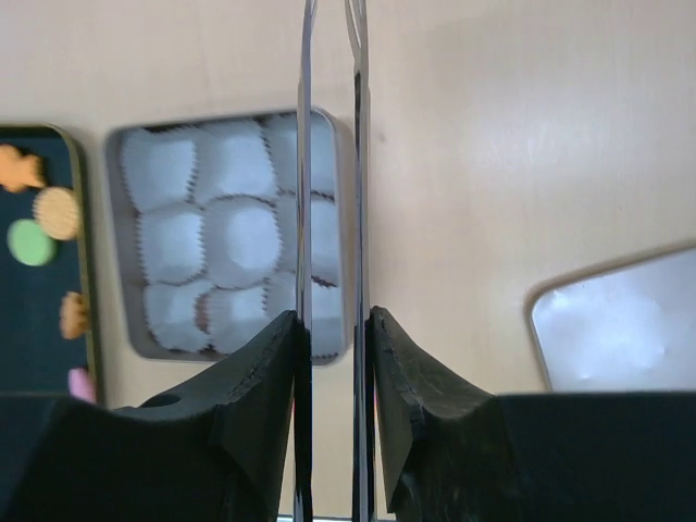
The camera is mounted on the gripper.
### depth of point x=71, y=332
39.3cm

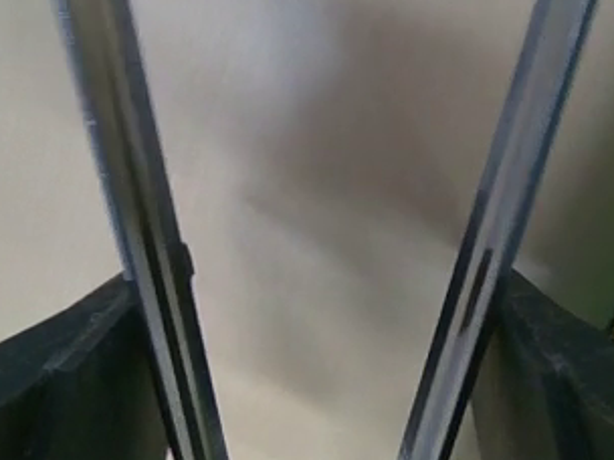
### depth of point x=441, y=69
14.1cm

